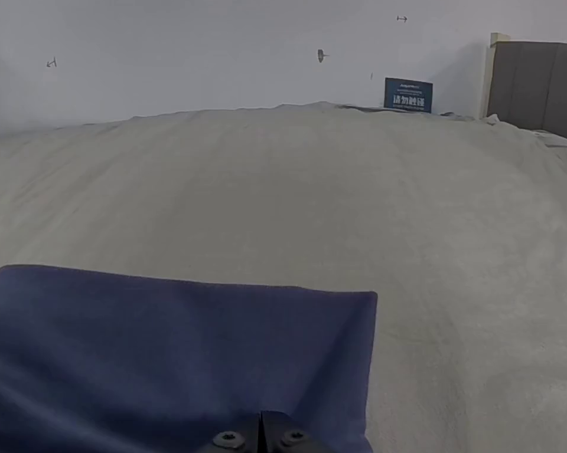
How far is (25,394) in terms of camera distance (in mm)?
111

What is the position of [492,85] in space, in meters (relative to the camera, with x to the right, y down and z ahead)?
(0.694, -0.491, 0.932)

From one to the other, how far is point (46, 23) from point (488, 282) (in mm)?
1479

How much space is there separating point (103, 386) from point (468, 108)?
1334mm

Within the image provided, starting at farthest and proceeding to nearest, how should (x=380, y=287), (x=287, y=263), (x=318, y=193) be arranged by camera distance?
(x=318, y=193)
(x=287, y=263)
(x=380, y=287)

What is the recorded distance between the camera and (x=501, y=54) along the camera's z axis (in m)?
0.86

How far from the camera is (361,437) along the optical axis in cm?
11.7

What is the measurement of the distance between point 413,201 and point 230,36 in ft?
3.11

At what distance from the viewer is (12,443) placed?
9.4cm

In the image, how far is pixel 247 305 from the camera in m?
0.16

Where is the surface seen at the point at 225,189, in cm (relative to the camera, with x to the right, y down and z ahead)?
(-5.9, -3.9, 34.2)

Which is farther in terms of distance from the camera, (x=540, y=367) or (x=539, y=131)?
(x=539, y=131)

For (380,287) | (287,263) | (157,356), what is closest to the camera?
(157,356)

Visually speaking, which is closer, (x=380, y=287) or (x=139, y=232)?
(x=380, y=287)

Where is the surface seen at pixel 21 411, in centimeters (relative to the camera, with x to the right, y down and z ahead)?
(-12.0, 8.1, 10.5)

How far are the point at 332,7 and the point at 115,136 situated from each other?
2.611 feet

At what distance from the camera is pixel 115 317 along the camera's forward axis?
0.15m

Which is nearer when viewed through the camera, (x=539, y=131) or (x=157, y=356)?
(x=157, y=356)

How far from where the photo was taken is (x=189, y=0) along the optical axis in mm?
932

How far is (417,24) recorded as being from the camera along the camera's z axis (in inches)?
38.18

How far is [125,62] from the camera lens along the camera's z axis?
39.78 inches

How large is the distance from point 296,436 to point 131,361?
91 mm

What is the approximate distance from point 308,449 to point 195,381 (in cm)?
7.4
